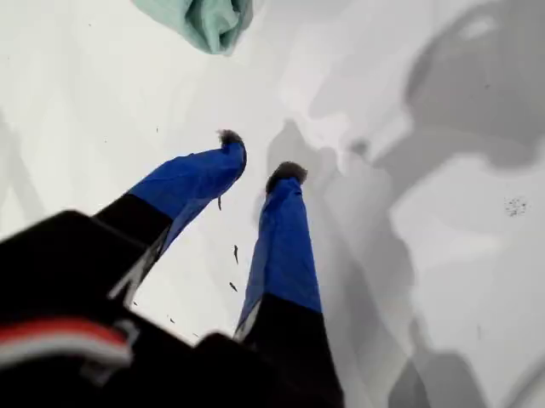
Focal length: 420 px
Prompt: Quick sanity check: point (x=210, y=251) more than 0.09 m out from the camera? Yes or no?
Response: Yes.

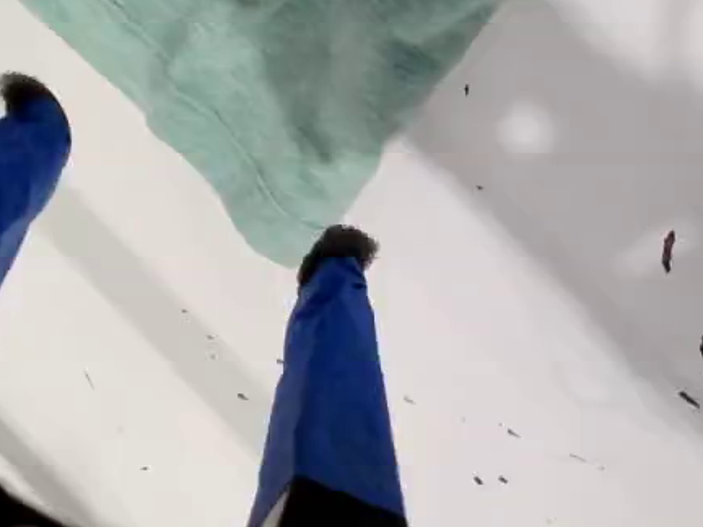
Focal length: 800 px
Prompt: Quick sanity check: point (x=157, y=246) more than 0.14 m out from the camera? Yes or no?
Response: Yes.

